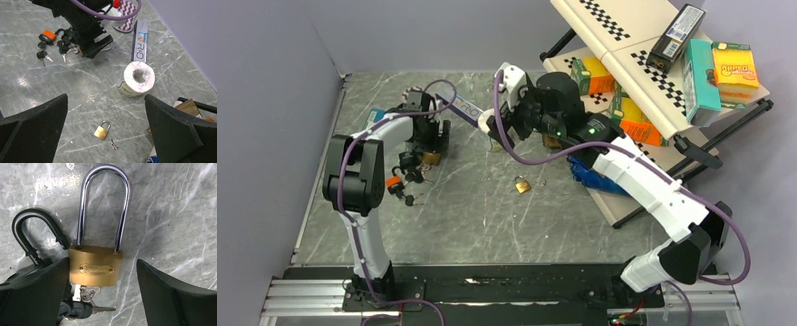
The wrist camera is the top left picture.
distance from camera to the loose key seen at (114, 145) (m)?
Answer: It's 0.424 m away.
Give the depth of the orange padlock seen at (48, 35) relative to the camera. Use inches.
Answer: The camera is 18.3 in from the orange padlock seen at (48, 35).
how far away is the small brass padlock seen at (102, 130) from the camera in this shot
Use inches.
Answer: I'd say 16.6 in.
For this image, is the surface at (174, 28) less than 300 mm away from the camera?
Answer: no
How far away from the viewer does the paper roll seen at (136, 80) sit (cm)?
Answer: I'd estimate 40.8 cm.
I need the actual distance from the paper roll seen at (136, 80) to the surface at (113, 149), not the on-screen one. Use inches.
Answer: approx 9.2 in
